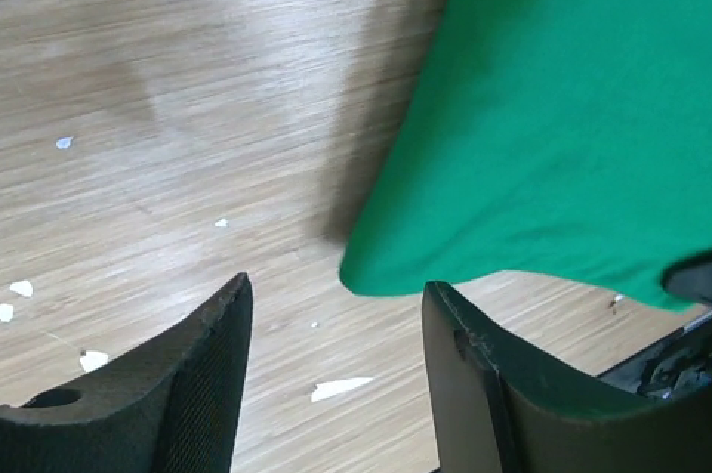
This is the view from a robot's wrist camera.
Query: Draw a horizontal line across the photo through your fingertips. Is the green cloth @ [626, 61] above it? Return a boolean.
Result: True
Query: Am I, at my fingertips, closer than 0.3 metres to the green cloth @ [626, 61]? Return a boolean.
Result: True
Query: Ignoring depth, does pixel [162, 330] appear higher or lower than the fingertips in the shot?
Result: Lower
